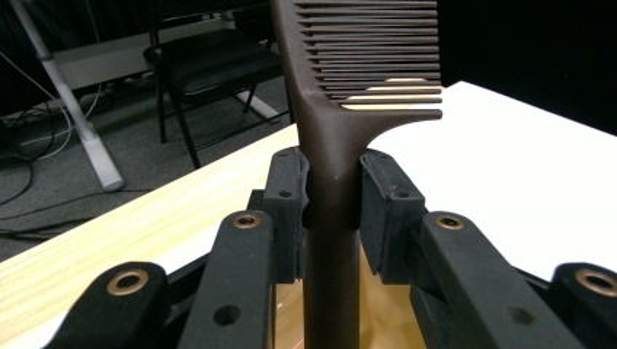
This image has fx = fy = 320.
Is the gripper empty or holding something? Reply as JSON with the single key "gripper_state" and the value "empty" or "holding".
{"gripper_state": "holding"}

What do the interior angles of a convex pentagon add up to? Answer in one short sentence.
The interior angles of a convex pentagon add up to 540 degrees.

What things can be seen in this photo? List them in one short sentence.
There is a dark brown comb, a black gripper, a table with a light wood and white surface, a black chair, cables and a grey carpet.

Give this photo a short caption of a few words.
Robot gripper holding a brown comb

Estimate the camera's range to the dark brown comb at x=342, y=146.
roughly 0.10 meters

